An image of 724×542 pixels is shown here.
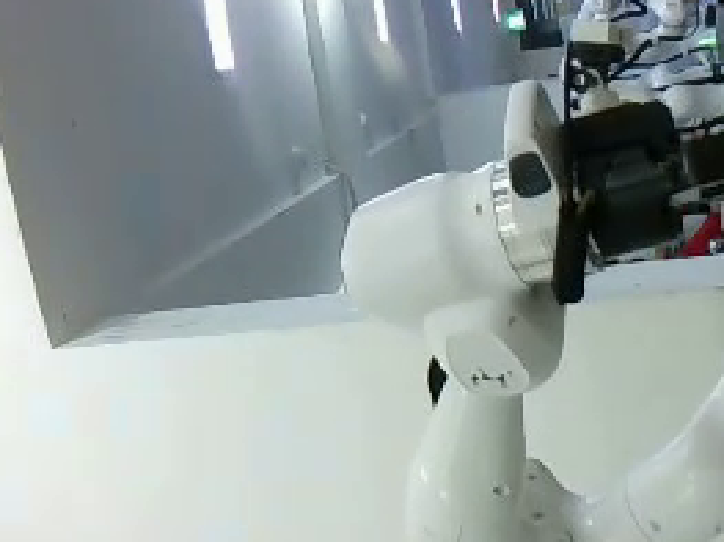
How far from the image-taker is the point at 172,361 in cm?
216.8

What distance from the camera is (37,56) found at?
93.30 inches

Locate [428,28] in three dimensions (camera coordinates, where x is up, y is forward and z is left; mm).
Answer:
(1331, 5366, -352)

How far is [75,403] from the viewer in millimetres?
2266

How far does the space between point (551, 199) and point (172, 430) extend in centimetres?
175.2

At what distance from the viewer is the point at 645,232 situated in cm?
60.1

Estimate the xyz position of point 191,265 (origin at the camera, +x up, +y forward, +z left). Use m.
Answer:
(0.017, 2.984, 0.516)

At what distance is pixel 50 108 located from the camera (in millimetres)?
2421

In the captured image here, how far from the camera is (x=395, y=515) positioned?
6.868ft

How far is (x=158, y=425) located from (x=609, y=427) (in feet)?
3.270

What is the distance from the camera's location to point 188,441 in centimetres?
219.9

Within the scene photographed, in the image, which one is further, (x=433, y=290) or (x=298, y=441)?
(x=298, y=441)

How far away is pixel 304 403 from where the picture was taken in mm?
2093

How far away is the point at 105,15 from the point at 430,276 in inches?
89.10

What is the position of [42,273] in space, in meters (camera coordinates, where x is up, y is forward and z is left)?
(-0.005, 2.343, 0.776)

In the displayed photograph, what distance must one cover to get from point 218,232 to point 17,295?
1.003 metres

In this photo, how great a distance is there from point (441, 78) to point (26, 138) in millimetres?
3705

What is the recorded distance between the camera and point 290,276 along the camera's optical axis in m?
3.663

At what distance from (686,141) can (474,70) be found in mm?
5882
